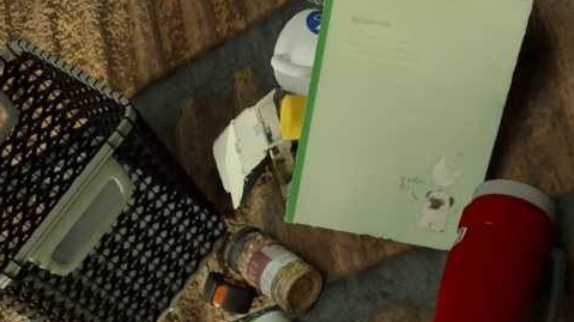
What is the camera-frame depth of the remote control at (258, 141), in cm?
125.6
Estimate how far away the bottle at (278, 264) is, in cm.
120.9
